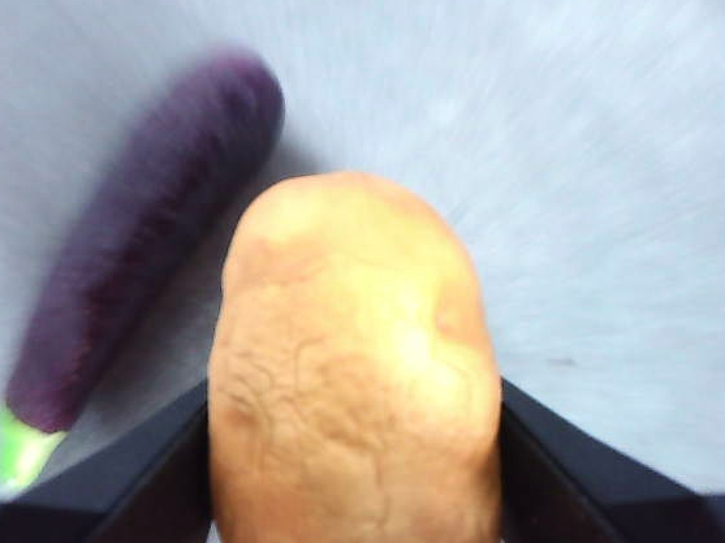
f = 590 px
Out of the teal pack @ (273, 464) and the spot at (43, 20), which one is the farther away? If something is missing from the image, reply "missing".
missing
Along the viewing direction, how far away is the spot at (193, 197)?
203 millimeters
Locate an eggplant with one point. If something is missing from the image, reply "missing".
(149, 253)
Give the pixel coordinates of a grey tabletop. If something is missing from the image, reply "missing".
(577, 149)
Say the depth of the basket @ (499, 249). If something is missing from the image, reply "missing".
missing
At which pixel can you see a potato, and how far away, in mm? If something is missing from the image, reply "missing".
(355, 384), 85 millimeters
